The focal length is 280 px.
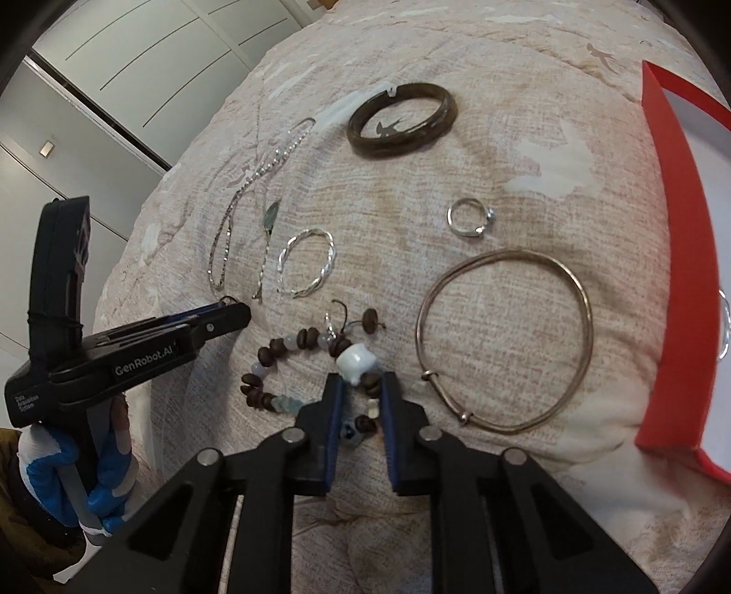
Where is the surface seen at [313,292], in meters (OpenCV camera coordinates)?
(-0.023, -0.008, 0.132)

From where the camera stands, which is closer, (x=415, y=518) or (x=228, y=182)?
(x=415, y=518)

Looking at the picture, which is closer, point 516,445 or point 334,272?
point 516,445

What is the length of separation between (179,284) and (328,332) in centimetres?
18.4

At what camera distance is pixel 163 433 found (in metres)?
0.16

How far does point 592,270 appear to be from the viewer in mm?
74

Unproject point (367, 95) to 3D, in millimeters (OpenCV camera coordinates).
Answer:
(4, -176, 183)

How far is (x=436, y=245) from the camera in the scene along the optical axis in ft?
0.36

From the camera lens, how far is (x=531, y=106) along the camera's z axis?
10.6 cm

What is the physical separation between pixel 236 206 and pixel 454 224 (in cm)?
17.9

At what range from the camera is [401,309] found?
108 mm

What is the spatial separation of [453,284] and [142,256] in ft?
1.46

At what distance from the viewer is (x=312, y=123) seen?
0.672 feet

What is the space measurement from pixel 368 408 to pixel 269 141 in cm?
26.2

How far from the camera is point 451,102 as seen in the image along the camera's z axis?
0.13 metres

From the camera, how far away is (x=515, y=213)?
9.5cm

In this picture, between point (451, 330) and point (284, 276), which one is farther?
point (284, 276)
